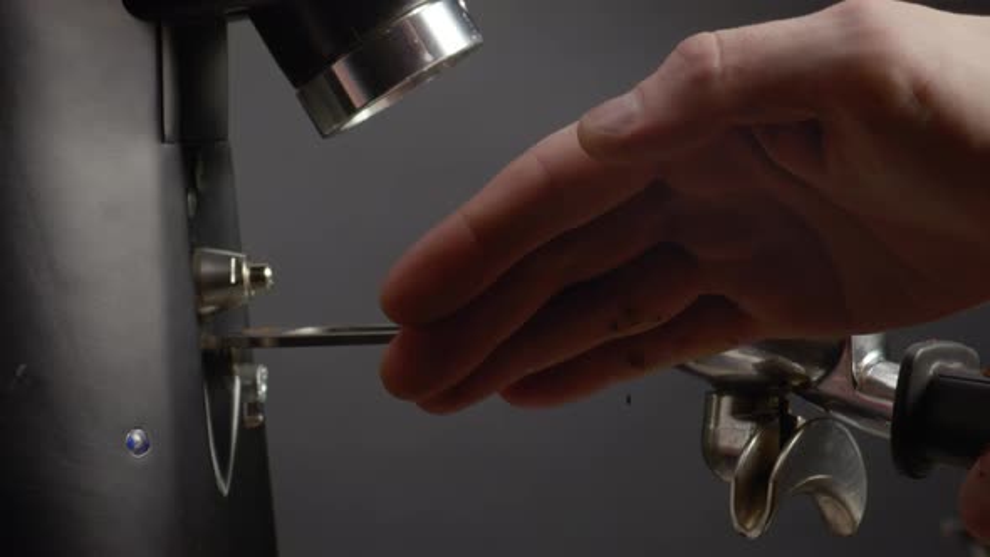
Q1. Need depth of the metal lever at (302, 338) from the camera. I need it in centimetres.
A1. Maybe 41.5 cm.

